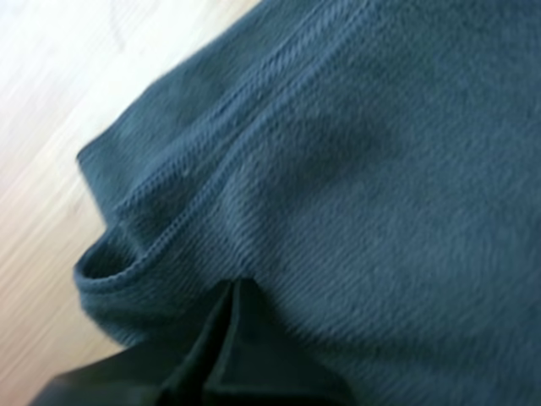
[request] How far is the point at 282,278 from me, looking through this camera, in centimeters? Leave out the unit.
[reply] 11.9
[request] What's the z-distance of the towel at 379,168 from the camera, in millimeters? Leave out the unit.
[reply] 123
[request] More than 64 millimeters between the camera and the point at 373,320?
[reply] Yes
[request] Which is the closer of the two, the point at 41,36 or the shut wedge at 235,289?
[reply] shut wedge at 235,289
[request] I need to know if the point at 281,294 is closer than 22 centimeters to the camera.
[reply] Yes
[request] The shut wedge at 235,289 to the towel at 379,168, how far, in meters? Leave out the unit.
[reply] 0.069
